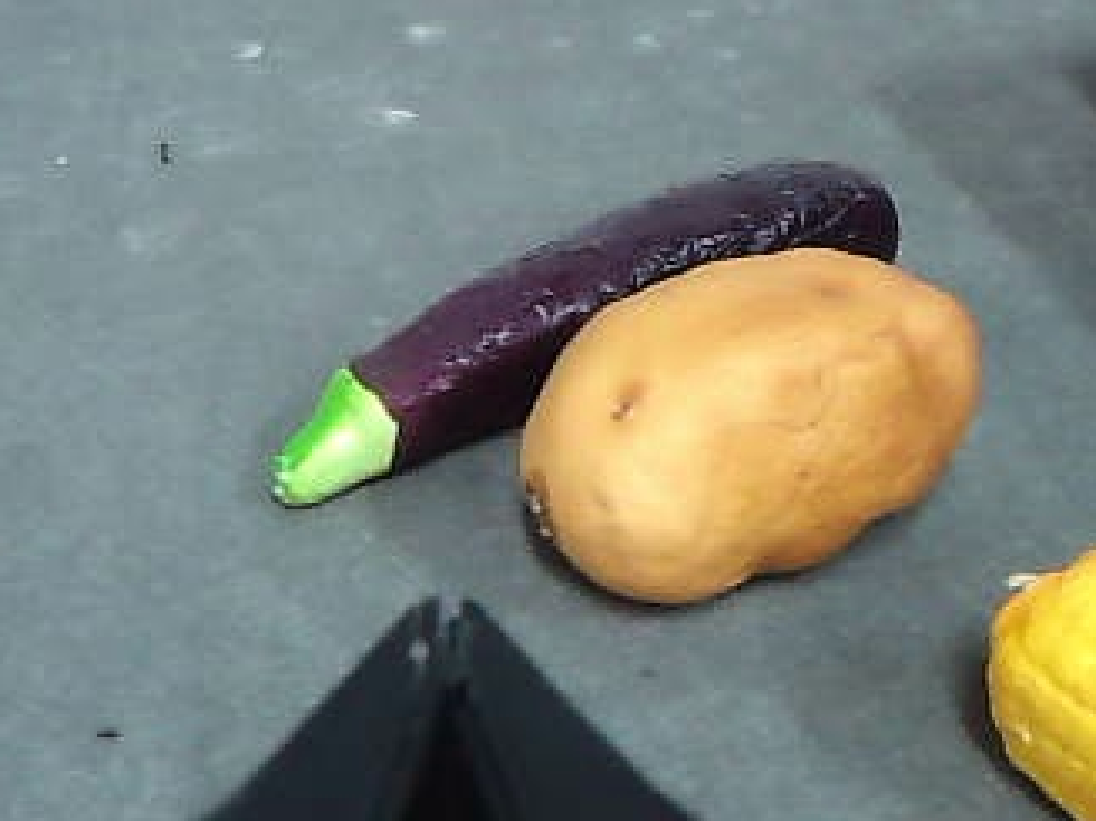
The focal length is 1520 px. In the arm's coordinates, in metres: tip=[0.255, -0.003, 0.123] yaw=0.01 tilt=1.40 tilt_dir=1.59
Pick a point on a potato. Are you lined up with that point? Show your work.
Potato: at (749, 423)
Spot straight below the gripper: below the picture
Error right in the picture ~ 0.052 m
Error up in the picture ~ 0.129 m
Picture right, in the arm's axes = (cos(yaw), sin(yaw)) = (cos(0.01), sin(0.01)) = (1.000, 0.010)
Picture up, in the arm's axes = (-sin(yaw), cos(yaw)) = (-0.010, 1.000)
Move = error right * picture right + error up * picture up = 0.052 * (1.000, 0.010) + 0.129 * (-0.010, 1.000) = (0.051, 0.130) m
New position = tip + move = (0.255, -0.003) + (0.051, 0.130) = (0.306, 0.127) m
Distance to move = sqrt(0.051**2 + 0.130**2) = 0.140 m
Lined up (within 0.02 m)? 0.140 >= 0.02, so no
